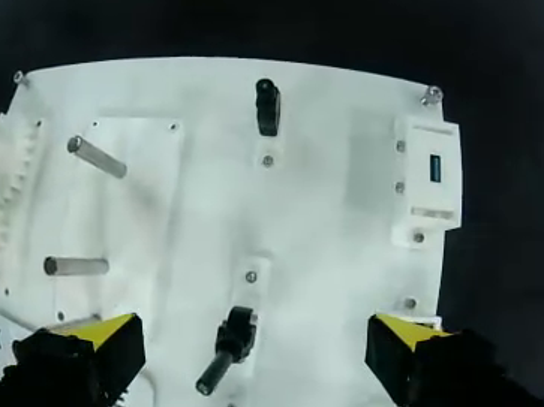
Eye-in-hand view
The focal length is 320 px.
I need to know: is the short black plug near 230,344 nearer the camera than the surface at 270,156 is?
yep

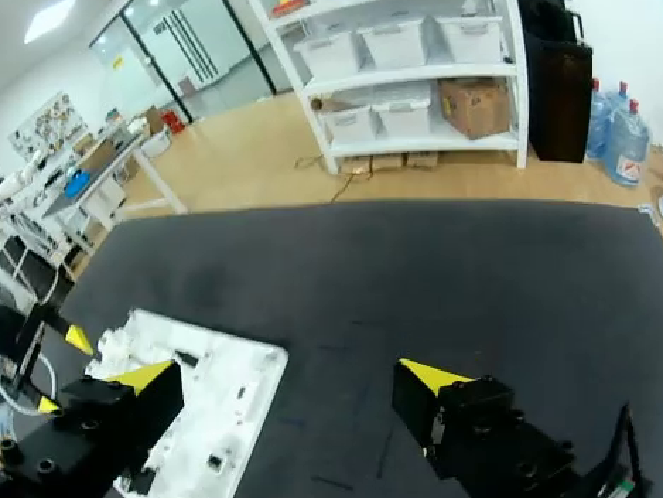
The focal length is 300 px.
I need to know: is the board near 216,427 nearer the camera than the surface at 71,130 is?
yep

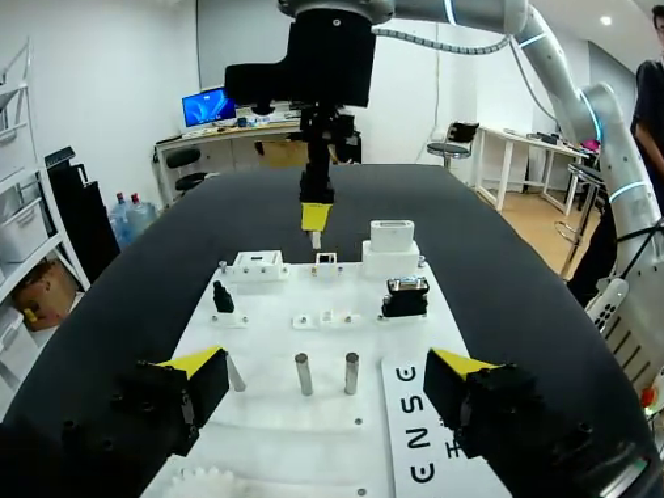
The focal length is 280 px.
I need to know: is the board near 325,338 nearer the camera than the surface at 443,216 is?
yep

